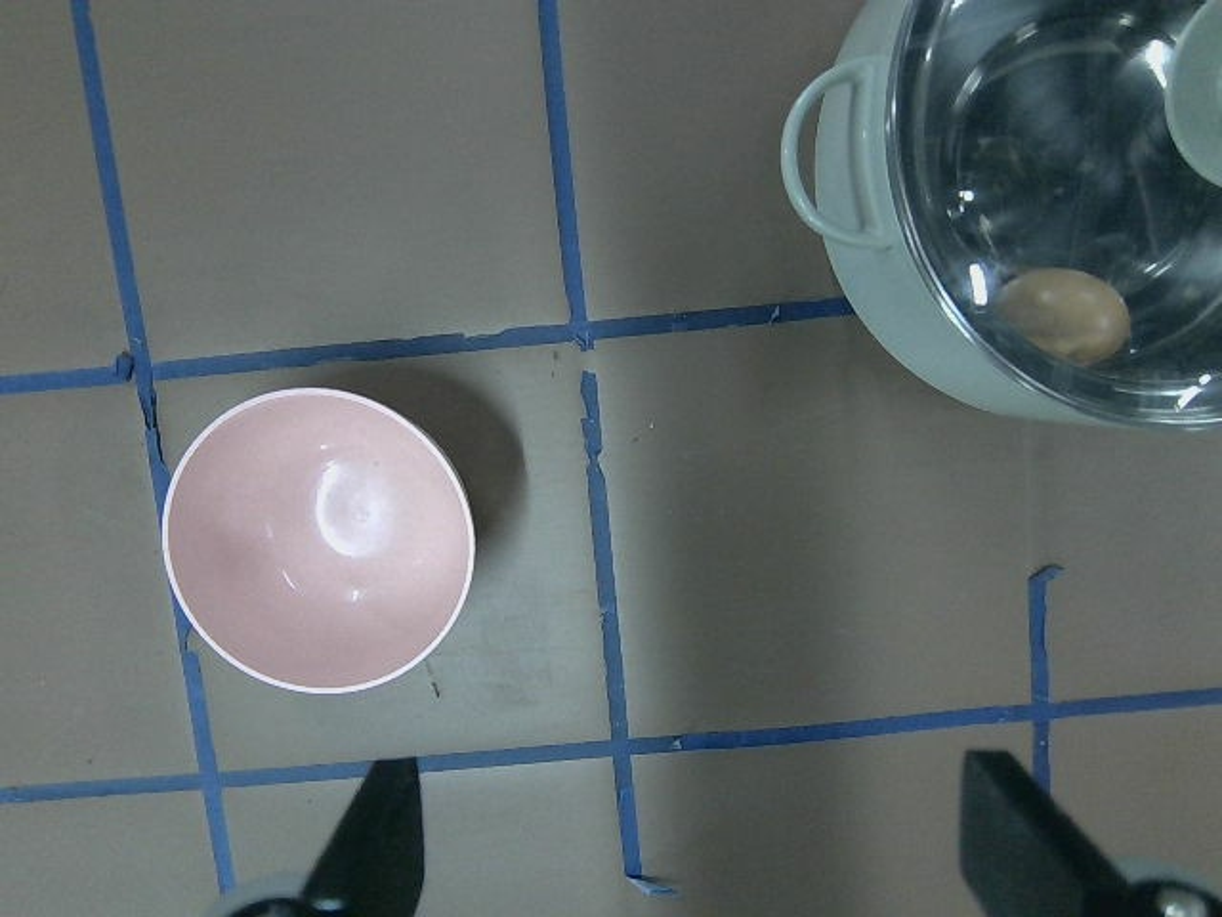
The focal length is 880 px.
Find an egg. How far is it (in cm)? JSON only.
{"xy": [1072, 314], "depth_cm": 38.5}
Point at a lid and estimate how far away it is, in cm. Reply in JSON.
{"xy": [1062, 228], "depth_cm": 41.8}
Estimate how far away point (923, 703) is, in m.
0.500
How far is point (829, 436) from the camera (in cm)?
47.8
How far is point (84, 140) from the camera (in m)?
0.459
